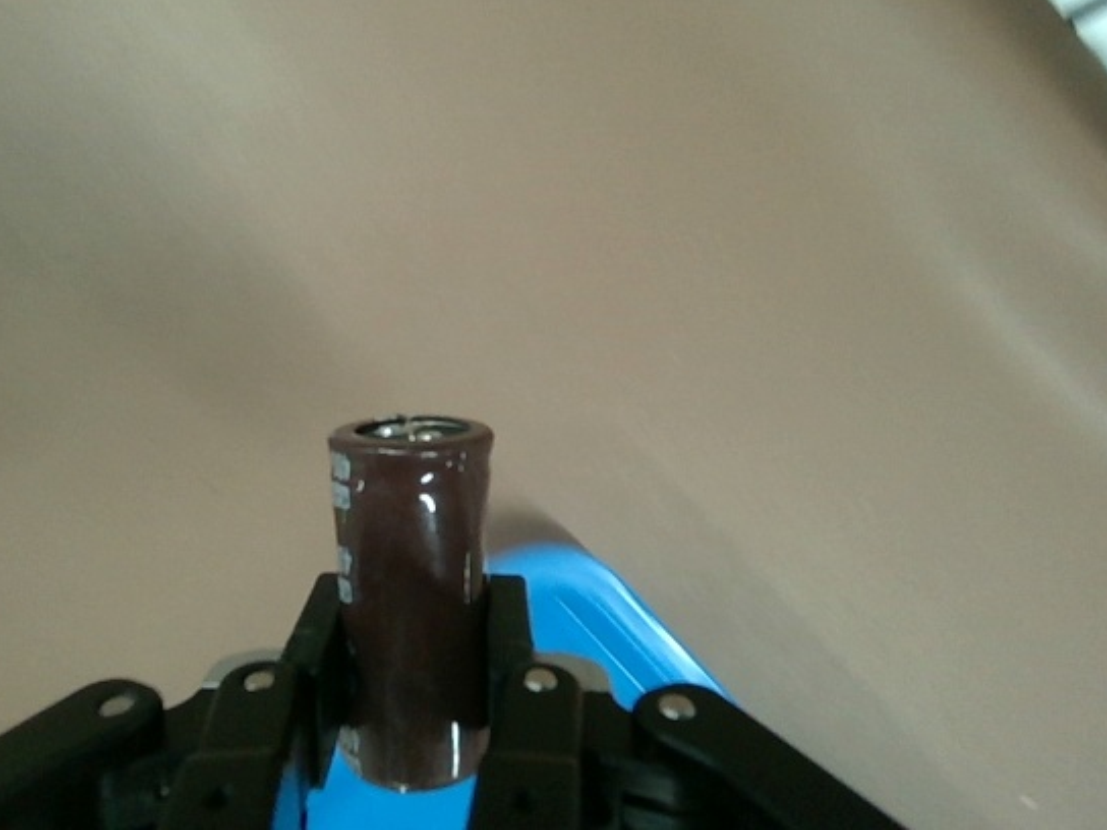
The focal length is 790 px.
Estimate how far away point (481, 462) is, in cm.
14.0
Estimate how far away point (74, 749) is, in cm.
10.0
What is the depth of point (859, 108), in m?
0.33
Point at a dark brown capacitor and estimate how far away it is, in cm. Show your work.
Pixel: (412, 597)
Edges: (411, 418), (411, 792)
Apparent span = 792 − 418 = 374 px
Real span ≈ 6.6 cm
Distance from the camera = focal length × real span / apparent span = 790 × 6.6 / 374 = 13.9 cm
